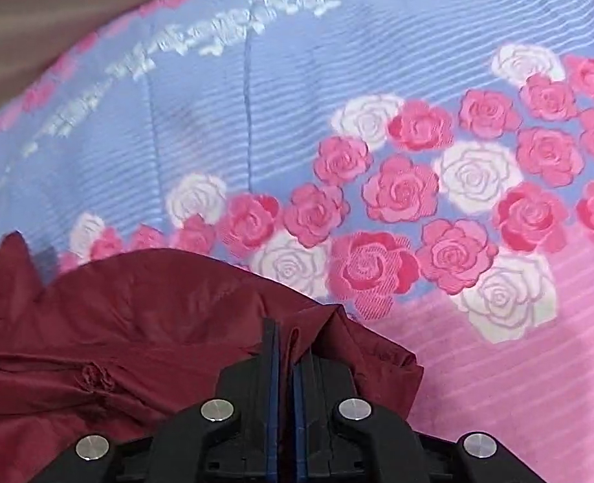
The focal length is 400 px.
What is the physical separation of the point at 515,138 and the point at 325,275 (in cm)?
10.4

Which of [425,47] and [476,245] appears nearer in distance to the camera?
[476,245]

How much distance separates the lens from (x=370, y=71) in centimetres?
20.7

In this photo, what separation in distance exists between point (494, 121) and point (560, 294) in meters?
0.086

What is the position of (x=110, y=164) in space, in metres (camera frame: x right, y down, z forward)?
(-0.133, -0.055, 0.261)

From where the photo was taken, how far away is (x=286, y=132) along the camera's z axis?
21.2 centimetres

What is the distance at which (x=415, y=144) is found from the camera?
0.176 m

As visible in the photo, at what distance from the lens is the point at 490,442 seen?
0.067m

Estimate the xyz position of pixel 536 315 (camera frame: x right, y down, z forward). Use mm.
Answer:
(84, 26, 122)

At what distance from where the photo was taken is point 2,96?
38.2 cm

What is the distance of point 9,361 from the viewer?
177mm

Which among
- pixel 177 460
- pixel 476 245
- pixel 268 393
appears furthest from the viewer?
pixel 476 245

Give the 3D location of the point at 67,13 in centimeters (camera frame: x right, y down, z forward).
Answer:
(-23.0, -22.8, 30.8)

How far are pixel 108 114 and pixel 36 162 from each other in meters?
0.097

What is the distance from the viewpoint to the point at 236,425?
0.076 metres

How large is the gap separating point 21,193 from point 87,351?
0.217 meters

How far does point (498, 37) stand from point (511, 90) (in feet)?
0.144

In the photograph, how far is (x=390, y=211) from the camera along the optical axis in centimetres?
16.6

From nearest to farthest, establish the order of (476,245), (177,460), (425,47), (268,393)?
1. (177,460)
2. (268,393)
3. (476,245)
4. (425,47)

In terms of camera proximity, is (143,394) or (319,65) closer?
(143,394)

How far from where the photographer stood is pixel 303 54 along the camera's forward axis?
9.23 inches

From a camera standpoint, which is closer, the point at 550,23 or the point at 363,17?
the point at 550,23

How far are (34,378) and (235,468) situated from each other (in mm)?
159
